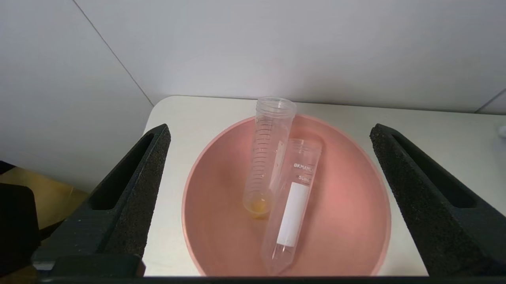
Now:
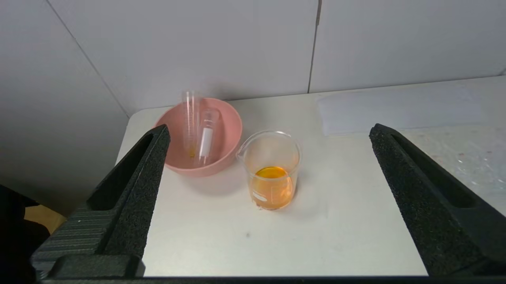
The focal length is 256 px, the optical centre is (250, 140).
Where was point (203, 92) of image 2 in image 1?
[285, 85]
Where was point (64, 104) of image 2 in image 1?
[45, 74]
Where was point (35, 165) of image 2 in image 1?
[27, 143]
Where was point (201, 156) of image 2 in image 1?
[280, 239]
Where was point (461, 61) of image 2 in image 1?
out of view
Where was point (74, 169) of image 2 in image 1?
[80, 152]
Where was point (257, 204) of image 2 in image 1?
out of view
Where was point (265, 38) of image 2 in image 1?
out of view
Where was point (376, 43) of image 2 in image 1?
out of view
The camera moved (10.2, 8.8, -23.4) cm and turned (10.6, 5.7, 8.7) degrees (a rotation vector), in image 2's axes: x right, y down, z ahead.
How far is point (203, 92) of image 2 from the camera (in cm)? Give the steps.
Same point in image 1: (285, 85)
Lens distortion: small
Without the rotation = (285, 85) rotated by (-10.6, -5.7, -8.7) degrees = (254, 131)
Shift in x = 254 - 203 = 51 px
Pixels from centre = 254 - 250 = 4 px
Depth = (focal length · move right - pixels from centre · move ahead) / shift = (256 · 10.2 - 4 · (-23.4)) / 51 = (2611.2 - (-93.6)) / 51 = 2704.8 / 51 = 53.0 cm
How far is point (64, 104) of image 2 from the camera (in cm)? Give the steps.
Same point in image 1: (45, 74)
Lens distortion: small
Without the rotation = (45, 74) rotated by (-10.6, -5.7, -8.7) degrees = (0, 155)
Shift in x = 0 - 64 = -64 px
Pixels from centre = 0 - 250 = -250 px
Depth = (focal length · move right - pixels from centre · move ahead) / shift = (256 · 10.2 - (-250) · (-23.4)) / (-64) = (2611.2 - 5850) / (-64) = -3238.8 / (-64) = 50.6 cm
